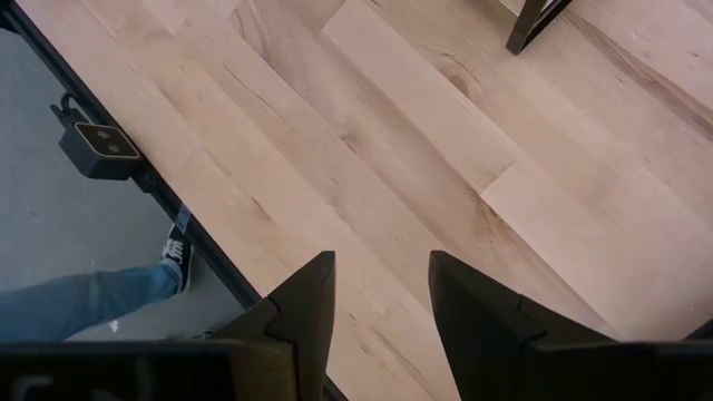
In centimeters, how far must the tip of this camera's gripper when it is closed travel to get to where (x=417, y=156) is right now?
19.1

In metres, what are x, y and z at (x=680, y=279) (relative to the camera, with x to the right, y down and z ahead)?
(0.224, 0.052, 0.245)

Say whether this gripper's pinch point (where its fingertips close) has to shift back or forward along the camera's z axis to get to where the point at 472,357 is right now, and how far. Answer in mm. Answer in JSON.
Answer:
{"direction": "back", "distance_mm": 31}

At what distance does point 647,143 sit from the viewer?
248mm

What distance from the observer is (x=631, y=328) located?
0.830 ft

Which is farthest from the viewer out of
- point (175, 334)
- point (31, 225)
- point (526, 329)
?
point (31, 225)

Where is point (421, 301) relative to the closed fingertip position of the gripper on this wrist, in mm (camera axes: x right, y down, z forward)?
(43, 60, 180)

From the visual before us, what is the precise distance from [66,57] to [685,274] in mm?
581

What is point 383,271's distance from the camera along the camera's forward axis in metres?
0.296

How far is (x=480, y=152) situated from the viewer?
0.275 m

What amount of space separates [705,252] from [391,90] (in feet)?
0.810

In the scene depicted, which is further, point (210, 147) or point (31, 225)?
point (31, 225)

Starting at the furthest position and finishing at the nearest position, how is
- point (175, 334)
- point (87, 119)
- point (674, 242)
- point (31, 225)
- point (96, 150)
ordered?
point (31, 225)
point (175, 334)
point (87, 119)
point (96, 150)
point (674, 242)

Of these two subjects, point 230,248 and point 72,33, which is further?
point 72,33

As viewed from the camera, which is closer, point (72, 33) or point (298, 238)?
point (298, 238)

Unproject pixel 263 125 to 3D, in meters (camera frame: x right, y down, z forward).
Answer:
(-0.081, -0.069, 0.320)

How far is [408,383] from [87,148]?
13.08 inches

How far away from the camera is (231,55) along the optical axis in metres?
0.326

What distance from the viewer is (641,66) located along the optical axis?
24.8 centimetres

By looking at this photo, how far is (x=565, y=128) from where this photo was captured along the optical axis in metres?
0.260

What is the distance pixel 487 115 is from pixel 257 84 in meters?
0.197

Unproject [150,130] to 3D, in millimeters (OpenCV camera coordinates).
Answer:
(-199, -71, 350)

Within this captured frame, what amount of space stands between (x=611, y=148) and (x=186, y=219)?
1.171 ft

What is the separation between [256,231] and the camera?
1.062ft

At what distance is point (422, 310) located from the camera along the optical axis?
289 mm

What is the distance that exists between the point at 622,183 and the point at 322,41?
25.4 cm

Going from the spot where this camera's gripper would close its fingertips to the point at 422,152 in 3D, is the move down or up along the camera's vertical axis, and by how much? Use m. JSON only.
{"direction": "up", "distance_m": 0.059}
